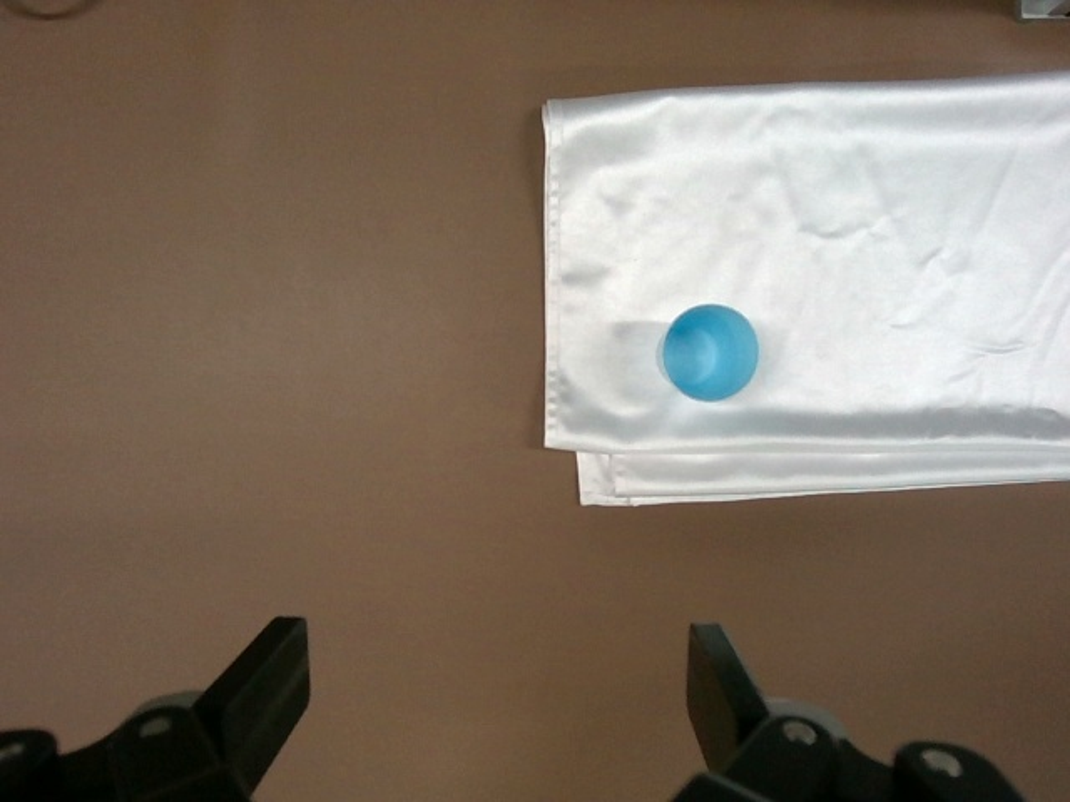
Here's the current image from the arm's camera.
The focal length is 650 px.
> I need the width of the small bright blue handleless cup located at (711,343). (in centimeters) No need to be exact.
Just about 8cm.
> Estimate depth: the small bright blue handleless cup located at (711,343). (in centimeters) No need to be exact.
The depth is 54cm.
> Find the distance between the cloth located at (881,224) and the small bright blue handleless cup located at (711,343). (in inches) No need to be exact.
Looks like 8in.
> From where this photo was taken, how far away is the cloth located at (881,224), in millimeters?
The camera is 573mm from the cloth located at (881,224).
